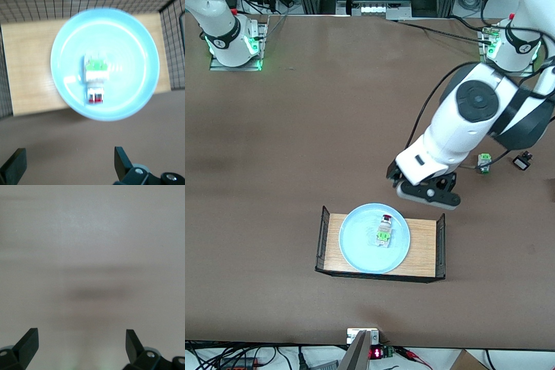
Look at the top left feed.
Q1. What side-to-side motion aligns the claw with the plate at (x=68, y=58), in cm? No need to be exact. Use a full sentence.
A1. Seen from the wrist camera, the plate at (x=68, y=58) is offset from the fingertips by 1 cm left.

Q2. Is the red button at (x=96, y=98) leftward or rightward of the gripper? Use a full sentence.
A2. To bring the tool in line with the red button at (x=96, y=98), nudge it right.

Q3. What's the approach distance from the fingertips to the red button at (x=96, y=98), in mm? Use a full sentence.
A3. Measured along the approach axis, the fingertips are short of the red button at (x=96, y=98) by 73 mm.

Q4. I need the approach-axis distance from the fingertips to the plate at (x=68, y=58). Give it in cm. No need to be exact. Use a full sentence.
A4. The forward distance from the fingertips along the tool axis to the plate at (x=68, y=58) is 10 cm.

